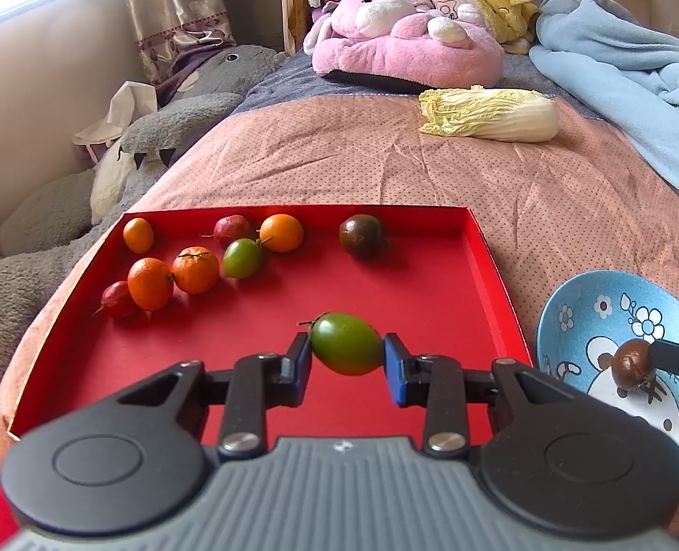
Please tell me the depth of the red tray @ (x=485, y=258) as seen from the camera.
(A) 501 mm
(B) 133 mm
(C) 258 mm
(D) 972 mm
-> C
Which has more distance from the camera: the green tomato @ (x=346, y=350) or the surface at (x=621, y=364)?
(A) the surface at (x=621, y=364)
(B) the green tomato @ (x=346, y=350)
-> A
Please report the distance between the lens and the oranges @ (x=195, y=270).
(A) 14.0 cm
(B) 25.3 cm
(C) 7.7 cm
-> B
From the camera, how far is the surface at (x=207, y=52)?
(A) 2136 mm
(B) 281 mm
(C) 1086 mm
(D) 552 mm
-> C
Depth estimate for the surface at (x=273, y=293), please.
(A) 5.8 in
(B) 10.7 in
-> B
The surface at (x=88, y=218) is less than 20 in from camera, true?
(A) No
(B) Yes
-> A
